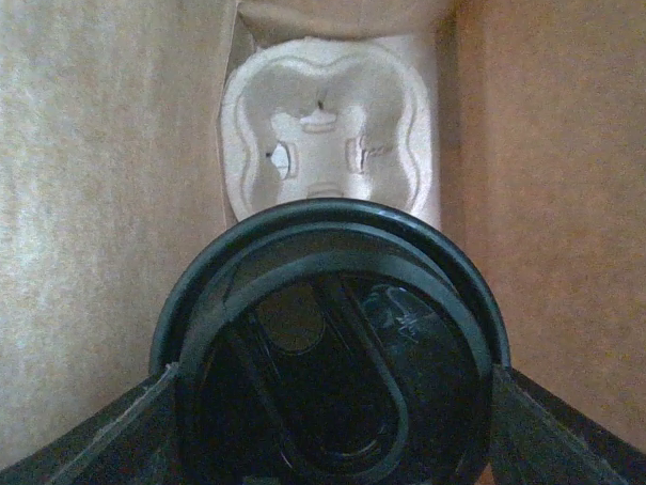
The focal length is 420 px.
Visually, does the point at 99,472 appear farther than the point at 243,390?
No

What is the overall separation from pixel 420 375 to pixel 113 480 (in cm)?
6.3

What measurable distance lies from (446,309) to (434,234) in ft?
0.063

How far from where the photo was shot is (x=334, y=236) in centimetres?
9.2

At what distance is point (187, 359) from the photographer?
8.8cm

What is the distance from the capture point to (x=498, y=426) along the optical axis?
9.3 centimetres

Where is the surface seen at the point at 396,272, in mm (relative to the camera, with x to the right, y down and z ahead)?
(15, 6, 87)

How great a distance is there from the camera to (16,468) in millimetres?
57

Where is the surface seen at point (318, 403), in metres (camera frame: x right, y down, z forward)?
(-0.001, 0.036, 0.094)

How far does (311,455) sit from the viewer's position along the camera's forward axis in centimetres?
9.3

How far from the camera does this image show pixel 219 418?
91 mm

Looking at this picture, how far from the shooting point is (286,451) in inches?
3.64

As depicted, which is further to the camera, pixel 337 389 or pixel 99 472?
pixel 337 389

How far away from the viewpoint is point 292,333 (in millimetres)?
92

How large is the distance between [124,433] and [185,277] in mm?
38

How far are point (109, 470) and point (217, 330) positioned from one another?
0.030 metres

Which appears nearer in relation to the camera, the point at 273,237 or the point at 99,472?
the point at 99,472

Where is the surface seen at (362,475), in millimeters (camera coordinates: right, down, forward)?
(9, 53, 94)

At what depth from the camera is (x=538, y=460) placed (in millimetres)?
77

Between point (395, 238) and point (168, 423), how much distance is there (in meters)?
0.066
